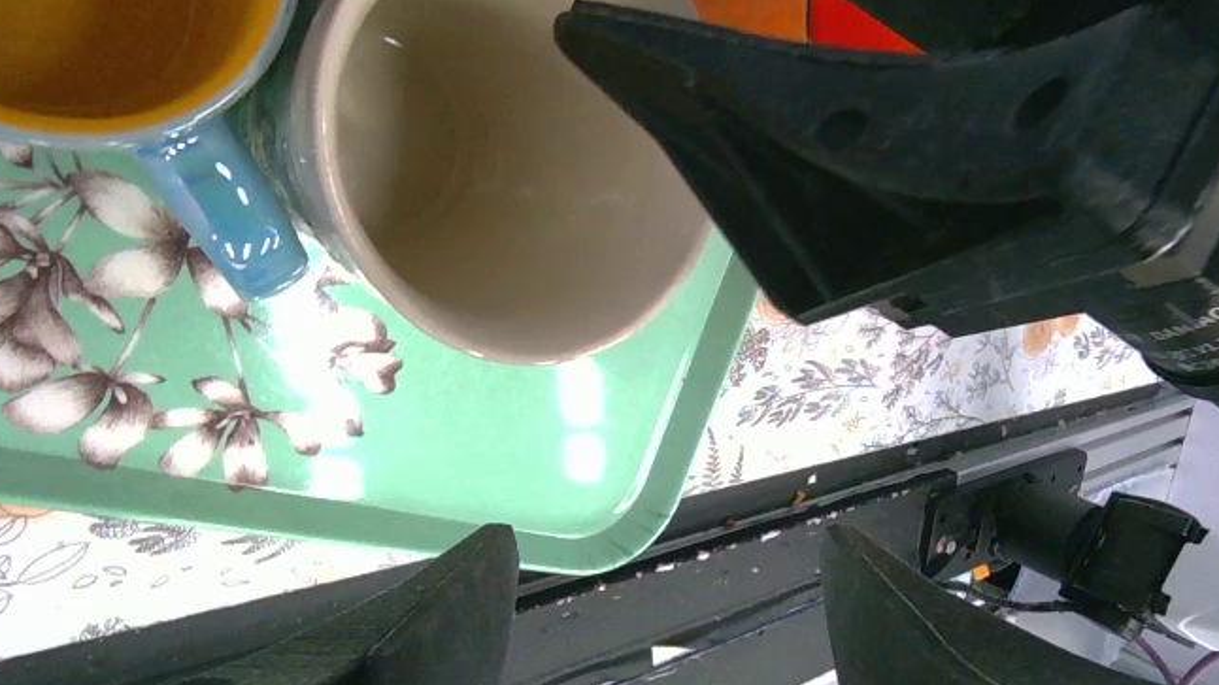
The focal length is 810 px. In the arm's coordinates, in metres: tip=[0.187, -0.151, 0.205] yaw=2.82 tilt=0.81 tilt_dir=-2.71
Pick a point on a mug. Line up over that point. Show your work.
Mug: pixel (55, 55)
Spot straight below the gripper: (356, 333)
Gap right in the picture: about -0.070 m
Gap up in the picture: about 0.087 m
Picture right, in the arm's axes = (cos(yaw), sin(yaw)) = (cos(2.82), sin(2.82)) = (-0.949, 0.316)
Picture up, in the arm's axes = (-sin(yaw), cos(yaw)) = (-0.316, -0.949)
Move = gap right * picture right + gap up * picture up = -0.070 * (-0.949, 0.316) + 0.087 * (-0.316, -0.949) = (0.039, -0.105) m
Goal = tip + move = (0.187, -0.151) + (0.039, -0.105) = (0.226, -0.256) m
Length of the move = sqrt(0.039^2 + (-0.105)^2) = 0.112 m
Lined up to begin with (within 0.02 m)? 0.112 >= 0.02, so no
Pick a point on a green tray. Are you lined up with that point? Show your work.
Green tray: pixel (106, 391)
Spot straight below the gripper: (356, 333)
Gap right in the picture: about -0.077 m
Gap up in the picture: about -0.008 m
Picture right, in the arm's axes = (cos(yaw), sin(yaw)) = (cos(2.82), sin(2.82)) = (-0.949, 0.316)
Picture up, in the arm's axes = (-sin(yaw), cos(yaw)) = (-0.316, -0.949)
Move = gap right * picture right + gap up * picture up = -0.077 * (-0.949, 0.316) + (-0.008) * (-0.316, -0.949) = (0.076, -0.017) m
Goal = tip + move = (0.187, -0.151) + (0.076, -0.017) = (0.263, -0.168) m
Length of the move = sqrt(0.076^2 + (-0.017)^2) = 0.078 m
Lined up (within 0.02 m)? 0.078 >= 0.02, so no
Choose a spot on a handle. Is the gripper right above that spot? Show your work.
Handle: pixel (206, 174)
Spot straight below the gripper: (356, 333)
Gap right in the picture: about -0.053 m
Gap up in the picture: about 0.060 m
Picture right, in the arm's axes = (cos(yaw), sin(yaw)) = (cos(2.82), sin(2.82)) = (-0.949, 0.316)
Picture up, in the arm's axes = (-sin(yaw), cos(yaw)) = (-0.316, -0.949)
Move = gap right * picture right + gap up * picture up = -0.053 * (-0.949, 0.316) + 0.060 * (-0.316, -0.949) = (0.031, -0.074) m
Goal = tip + move = (0.187, -0.151) + (0.031, -0.074) = (0.218, -0.225) m
Length of the move = sqrt(0.031^2 + (-0.074)^2) = 0.080 m
Lined up (within 0.02 m)? 0.080 >= 0.02, so no
